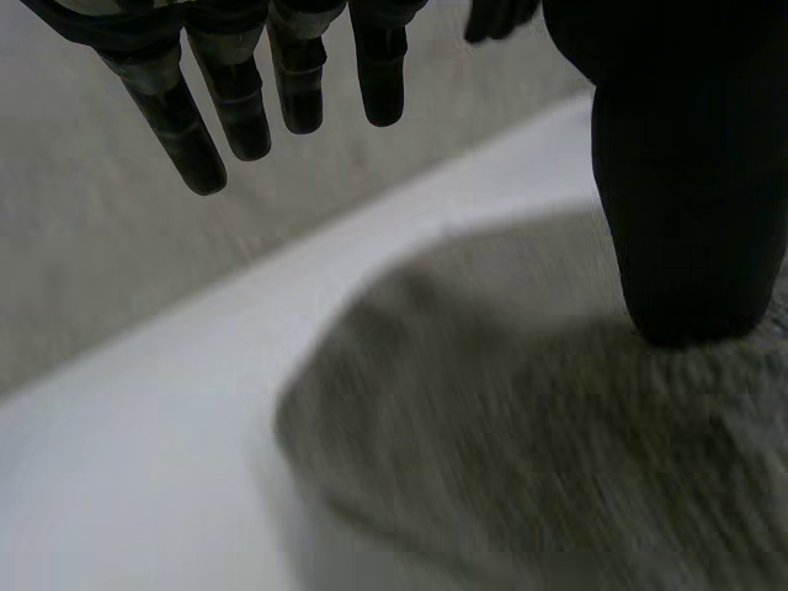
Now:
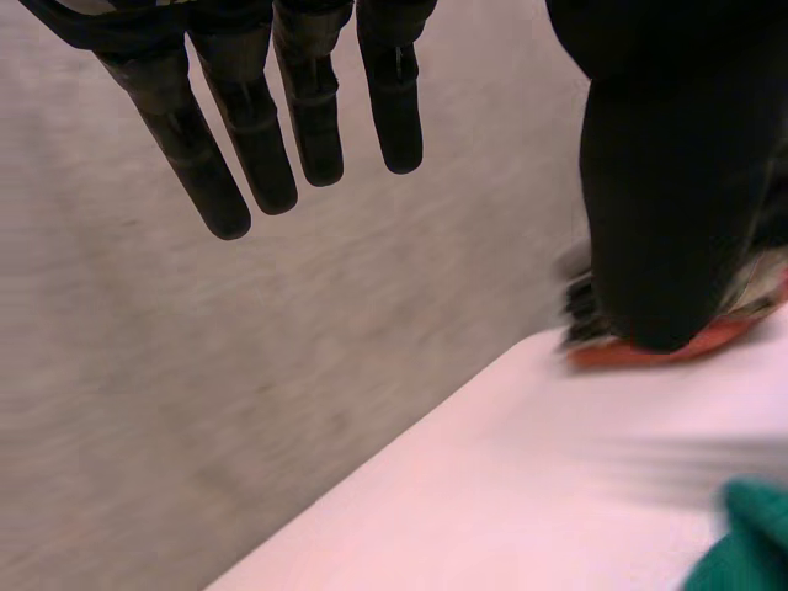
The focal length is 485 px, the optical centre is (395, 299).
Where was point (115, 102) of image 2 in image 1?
out of view
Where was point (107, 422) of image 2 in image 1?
[149, 152]
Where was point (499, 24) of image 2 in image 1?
out of view
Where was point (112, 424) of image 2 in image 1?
[153, 154]
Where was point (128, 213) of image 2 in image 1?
out of view
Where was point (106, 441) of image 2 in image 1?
[150, 168]
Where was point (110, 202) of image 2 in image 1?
out of view
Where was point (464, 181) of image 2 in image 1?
out of view
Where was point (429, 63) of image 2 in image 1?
out of view
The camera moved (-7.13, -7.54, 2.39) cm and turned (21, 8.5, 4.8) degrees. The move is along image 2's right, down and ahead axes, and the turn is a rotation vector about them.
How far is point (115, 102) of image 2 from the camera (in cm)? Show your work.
In image 1: out of view, so can't triangulate
Estimated depth ≈ 60.3 cm
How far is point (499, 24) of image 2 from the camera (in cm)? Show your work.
In image 1: out of view, so can't triangulate
Estimated depth ≈ 114.5 cm
